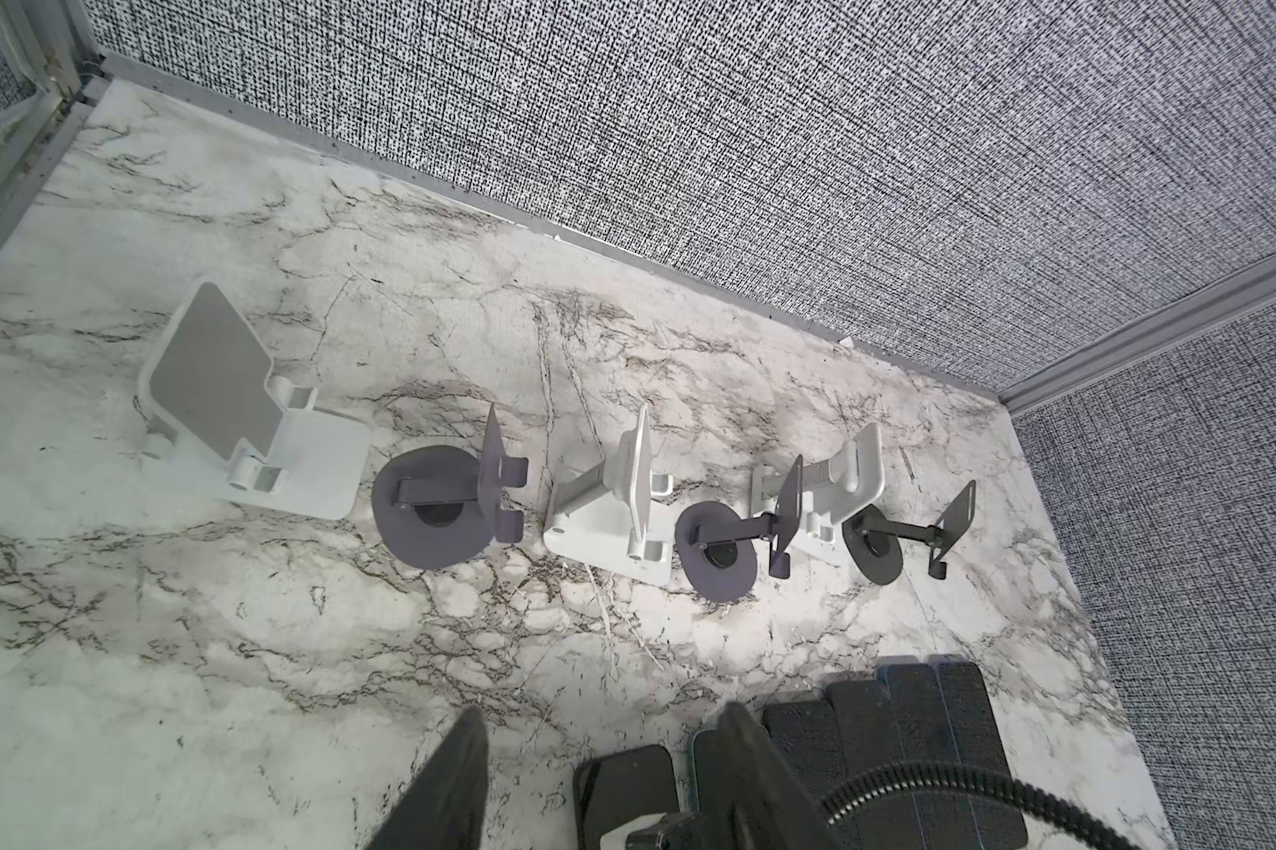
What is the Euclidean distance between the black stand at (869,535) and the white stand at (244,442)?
About 54.3 cm
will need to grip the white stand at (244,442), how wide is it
About 8.4 cm
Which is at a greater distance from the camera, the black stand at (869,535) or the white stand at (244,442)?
The black stand
